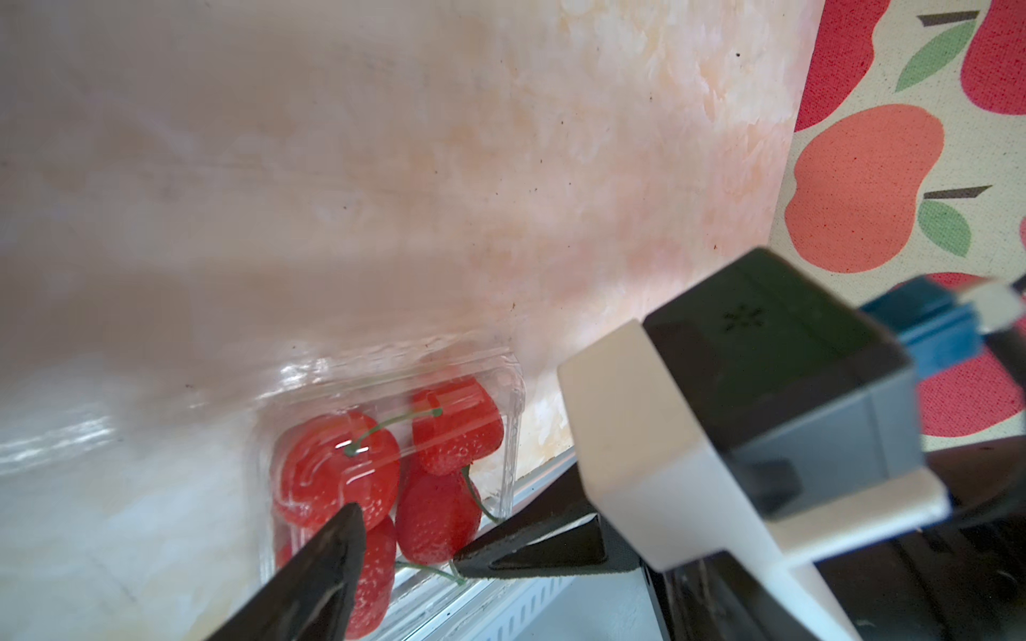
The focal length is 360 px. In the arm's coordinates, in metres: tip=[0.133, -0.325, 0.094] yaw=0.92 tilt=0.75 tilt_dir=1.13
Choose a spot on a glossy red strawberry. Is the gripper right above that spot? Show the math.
Glossy red strawberry: at (326, 479)
Where the gripper would land: (378, 394)
Offset right in the picture: about -0.032 m
Offset up in the picture: about 0.001 m
Picture right, in the arm's axes = (cos(yaw), sin(yaw)) = (cos(0.92), sin(0.92)) = (0.606, 0.796)
Picture up, in the arm's axes = (-sin(yaw), cos(yaw)) = (-0.796, 0.606)
Move = offset right * picture right + offset up * picture up = -0.032 * (0.606, 0.796) + 0.001 * (-0.796, 0.606) = (-0.020, -0.025) m
New position = tip + move = (0.133, -0.325) + (-0.020, -0.025) = (0.113, -0.350) m
Length of the move = sqrt((-0.020)^2 + (-0.025)^2) = 0.032 m
Lined up (within 0.02 m)? 0.032 >= 0.02, so no
